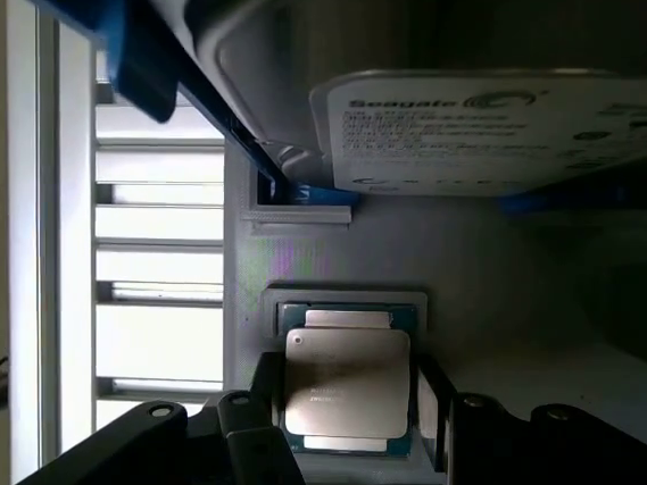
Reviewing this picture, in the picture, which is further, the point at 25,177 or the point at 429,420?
the point at 25,177

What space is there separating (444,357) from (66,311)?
0.151 metres

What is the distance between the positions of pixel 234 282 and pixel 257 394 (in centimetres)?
6.1

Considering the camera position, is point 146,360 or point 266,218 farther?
point 146,360

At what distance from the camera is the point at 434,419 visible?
0.118 metres

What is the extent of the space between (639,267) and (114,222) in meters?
0.201

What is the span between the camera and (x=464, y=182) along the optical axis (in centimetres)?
12.3

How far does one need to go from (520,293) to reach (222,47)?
0.504ft

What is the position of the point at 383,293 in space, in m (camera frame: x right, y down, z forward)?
(0.022, 0.018, 0.161)

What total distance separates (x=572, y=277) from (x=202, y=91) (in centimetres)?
15.5

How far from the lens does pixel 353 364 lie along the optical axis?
14.9 cm

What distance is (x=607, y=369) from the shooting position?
16.6 cm

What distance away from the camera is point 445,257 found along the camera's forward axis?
6.55 inches

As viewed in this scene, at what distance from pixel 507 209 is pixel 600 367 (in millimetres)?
68

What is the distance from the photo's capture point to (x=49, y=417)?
0.181 m

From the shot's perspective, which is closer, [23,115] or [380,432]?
[380,432]

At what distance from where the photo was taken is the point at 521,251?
6.51 inches

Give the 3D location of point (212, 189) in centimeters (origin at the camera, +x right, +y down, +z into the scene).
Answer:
(-4.4, -2.1, 17.6)

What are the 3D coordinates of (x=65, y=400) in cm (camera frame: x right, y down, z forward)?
(-10.7, 6.6, 18.1)

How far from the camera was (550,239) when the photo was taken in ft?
0.541

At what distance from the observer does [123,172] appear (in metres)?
0.177

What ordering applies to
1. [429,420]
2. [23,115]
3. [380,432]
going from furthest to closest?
[23,115] > [380,432] > [429,420]

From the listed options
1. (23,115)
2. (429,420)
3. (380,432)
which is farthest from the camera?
(23,115)
